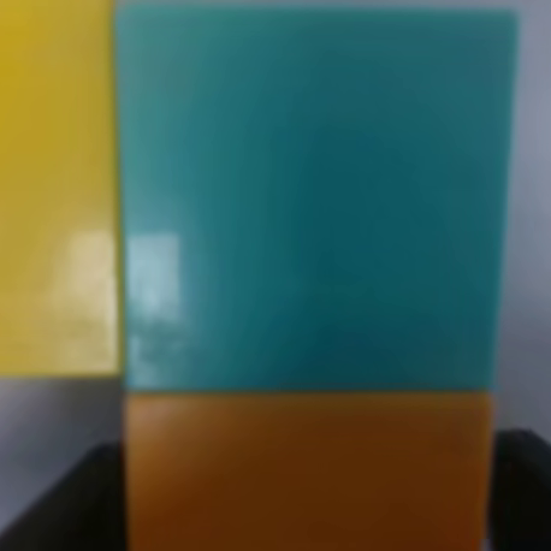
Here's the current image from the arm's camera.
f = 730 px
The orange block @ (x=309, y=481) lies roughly 2.6 centimeters from the fingertips.
